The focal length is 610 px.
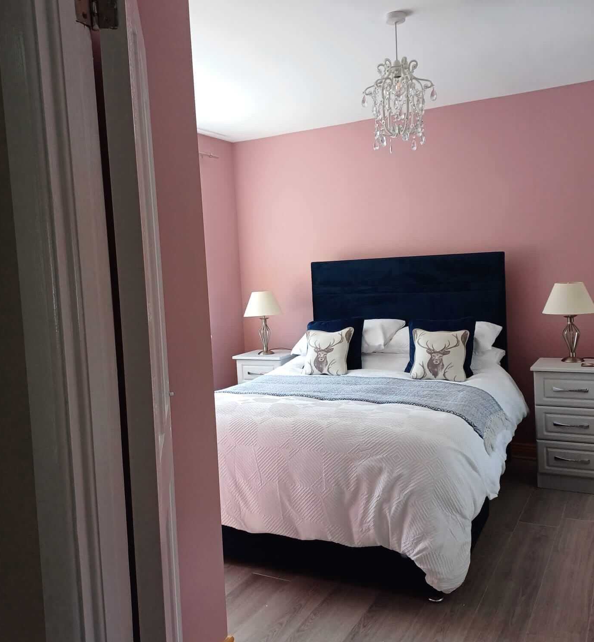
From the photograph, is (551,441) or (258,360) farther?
(258,360)

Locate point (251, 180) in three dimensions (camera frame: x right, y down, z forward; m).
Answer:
(-0.40, -1.22, 5.29)

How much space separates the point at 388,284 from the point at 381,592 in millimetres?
2469

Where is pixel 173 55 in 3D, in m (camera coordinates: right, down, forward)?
(-0.38, -0.83, 1.90)

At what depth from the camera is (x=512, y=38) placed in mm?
3201

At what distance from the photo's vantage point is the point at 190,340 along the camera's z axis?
77.5 inches

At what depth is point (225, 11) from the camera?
271 centimetres

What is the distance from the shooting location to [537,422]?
372 centimetres

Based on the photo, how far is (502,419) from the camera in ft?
10.7

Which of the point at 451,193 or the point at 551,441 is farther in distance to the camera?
the point at 451,193

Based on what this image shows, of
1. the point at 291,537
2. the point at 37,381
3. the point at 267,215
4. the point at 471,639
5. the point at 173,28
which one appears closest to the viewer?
the point at 37,381

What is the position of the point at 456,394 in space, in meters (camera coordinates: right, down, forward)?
(0.83, 0.39, 3.20)

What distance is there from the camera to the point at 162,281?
1778 millimetres

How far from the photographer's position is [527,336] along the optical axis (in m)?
4.28

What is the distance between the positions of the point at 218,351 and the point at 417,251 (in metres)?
1.83

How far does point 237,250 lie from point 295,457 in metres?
3.05

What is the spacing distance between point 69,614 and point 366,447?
1.72 metres

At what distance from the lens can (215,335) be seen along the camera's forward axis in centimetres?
510

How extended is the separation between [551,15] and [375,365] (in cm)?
227

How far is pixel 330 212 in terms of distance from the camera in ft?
16.2

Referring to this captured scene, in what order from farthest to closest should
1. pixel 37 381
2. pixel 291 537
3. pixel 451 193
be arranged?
pixel 451 193
pixel 291 537
pixel 37 381

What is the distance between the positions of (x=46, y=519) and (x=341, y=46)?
2.89 metres

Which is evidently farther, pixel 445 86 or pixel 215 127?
pixel 215 127
